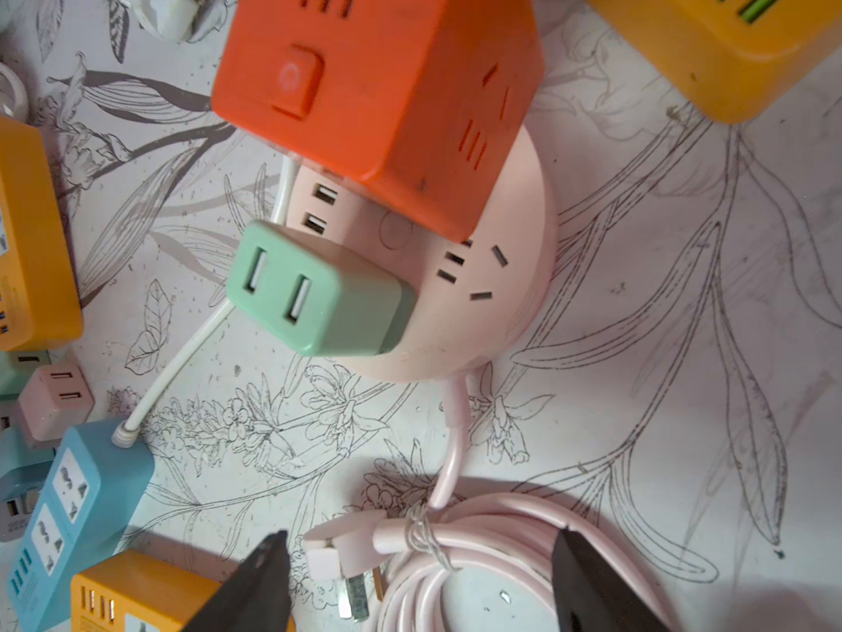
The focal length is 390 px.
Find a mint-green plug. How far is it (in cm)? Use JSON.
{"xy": [317, 291], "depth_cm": 10.1}
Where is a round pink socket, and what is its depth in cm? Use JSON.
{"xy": [512, 267], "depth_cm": 12.4}
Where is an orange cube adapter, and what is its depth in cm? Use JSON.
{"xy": [381, 101], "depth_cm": 7.8}
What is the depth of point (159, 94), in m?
0.252
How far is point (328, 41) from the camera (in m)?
0.084
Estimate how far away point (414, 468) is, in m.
0.173
